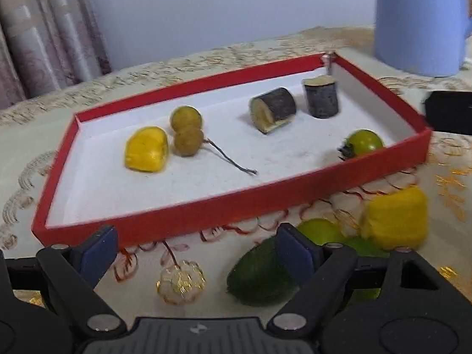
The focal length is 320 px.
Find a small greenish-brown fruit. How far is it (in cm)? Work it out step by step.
Location: (184, 115)
Opposite edges: (170, 120), (201, 116)
Size in pixels = √((201 - 170)² + (120 - 116)²) = 31 px
Real size ≈ 3.0 cm
Depth = focal length × real size / size in pixels = 320 × 3.0 / 31 = 31.0 cm
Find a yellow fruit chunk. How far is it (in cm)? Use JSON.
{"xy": [394, 220], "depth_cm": 16.3}
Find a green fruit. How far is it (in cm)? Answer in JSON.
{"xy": [260, 281], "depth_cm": 15.2}
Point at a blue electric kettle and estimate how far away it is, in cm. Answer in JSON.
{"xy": [424, 25], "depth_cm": 31.6}
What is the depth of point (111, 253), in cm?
12.4
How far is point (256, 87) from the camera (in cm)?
35.7
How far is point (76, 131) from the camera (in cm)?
33.6
